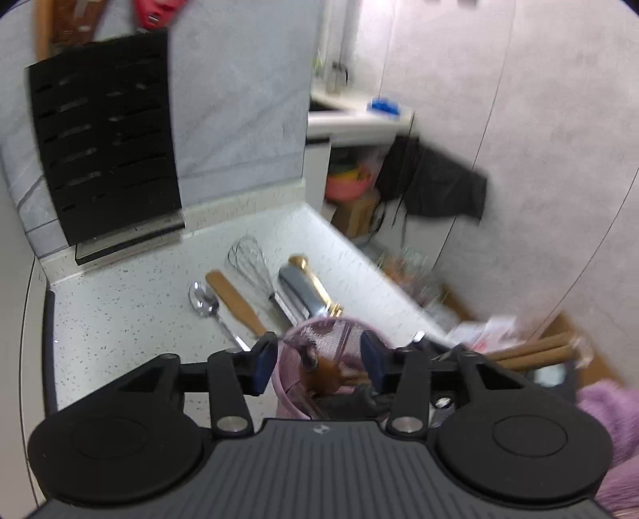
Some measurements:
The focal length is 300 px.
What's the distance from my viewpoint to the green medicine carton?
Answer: not in the image
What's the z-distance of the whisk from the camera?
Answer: 39cm
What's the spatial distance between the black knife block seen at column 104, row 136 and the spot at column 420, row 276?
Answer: 120cm
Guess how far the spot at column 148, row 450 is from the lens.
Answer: 5cm
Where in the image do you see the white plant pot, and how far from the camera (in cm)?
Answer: can't see any white plant pot
